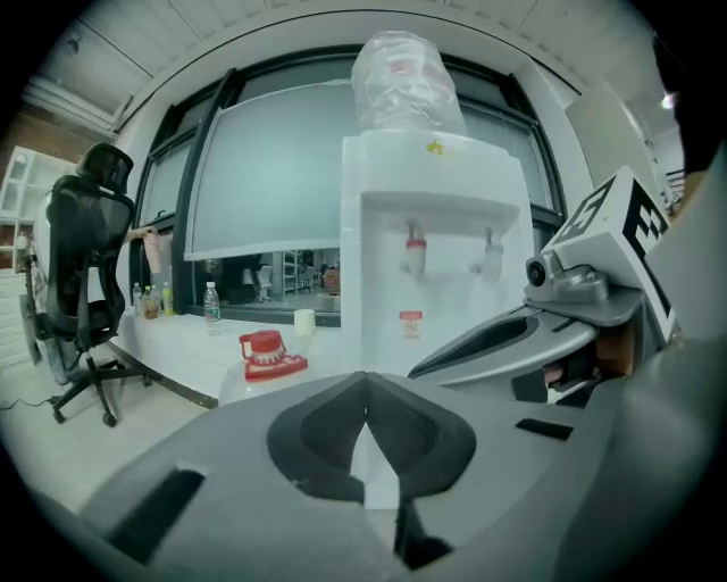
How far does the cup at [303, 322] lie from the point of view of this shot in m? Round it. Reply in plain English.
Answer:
The cup at [303, 322] is at a depth of 0.66 m.
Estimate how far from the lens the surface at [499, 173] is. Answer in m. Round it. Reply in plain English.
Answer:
The photo places the surface at [499, 173] at a depth of 0.19 m.
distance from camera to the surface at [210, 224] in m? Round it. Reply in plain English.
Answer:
The surface at [210, 224] is at a depth of 0.83 m.
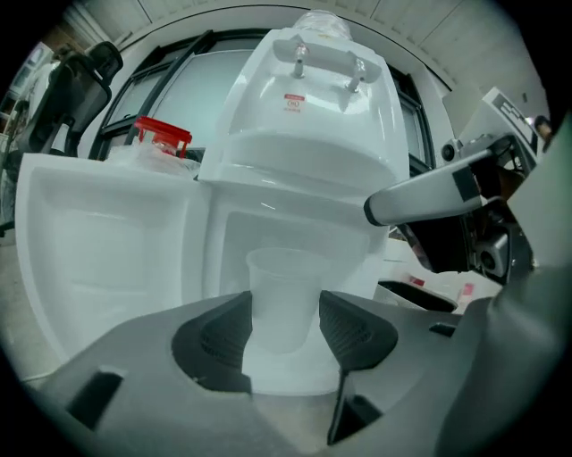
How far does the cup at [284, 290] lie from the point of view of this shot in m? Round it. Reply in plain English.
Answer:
The cup at [284, 290] is at a depth of 0.08 m.
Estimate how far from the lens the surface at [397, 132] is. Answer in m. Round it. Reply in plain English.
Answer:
The photo places the surface at [397, 132] at a depth of 0.16 m.
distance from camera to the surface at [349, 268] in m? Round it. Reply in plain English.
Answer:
The surface at [349, 268] is at a depth of 0.21 m.
